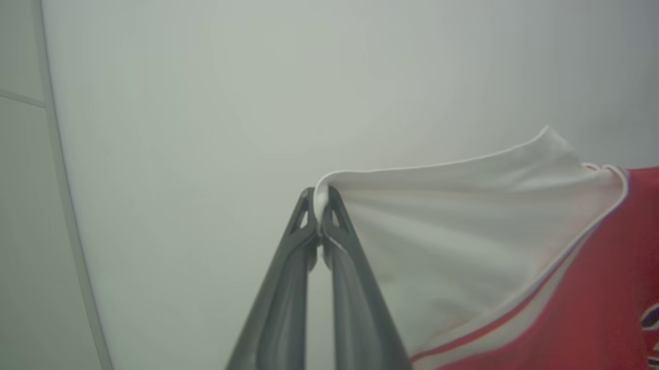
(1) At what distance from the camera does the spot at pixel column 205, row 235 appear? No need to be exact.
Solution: 69 centimetres
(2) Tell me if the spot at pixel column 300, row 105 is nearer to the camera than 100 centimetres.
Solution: yes
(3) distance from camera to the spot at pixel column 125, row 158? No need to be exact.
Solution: 59 centimetres
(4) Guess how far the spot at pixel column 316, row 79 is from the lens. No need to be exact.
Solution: 70 centimetres
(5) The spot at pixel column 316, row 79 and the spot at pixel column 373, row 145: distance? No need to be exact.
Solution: 24 centimetres
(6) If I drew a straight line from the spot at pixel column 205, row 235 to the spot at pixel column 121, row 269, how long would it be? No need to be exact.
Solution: 28 centimetres
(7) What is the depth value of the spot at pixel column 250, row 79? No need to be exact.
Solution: 71 centimetres
